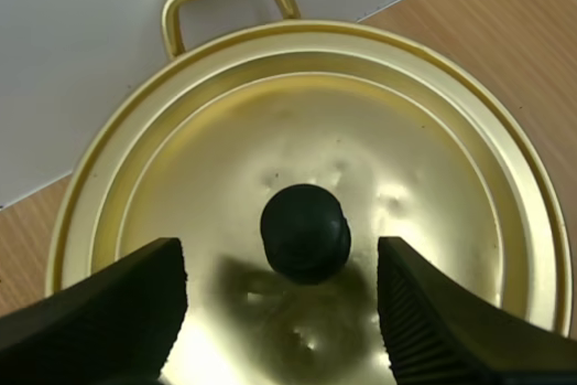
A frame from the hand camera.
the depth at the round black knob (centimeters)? 11.9 centimeters from the camera.
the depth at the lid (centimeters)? 16.5 centimeters from the camera.
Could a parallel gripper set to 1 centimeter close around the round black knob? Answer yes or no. No.
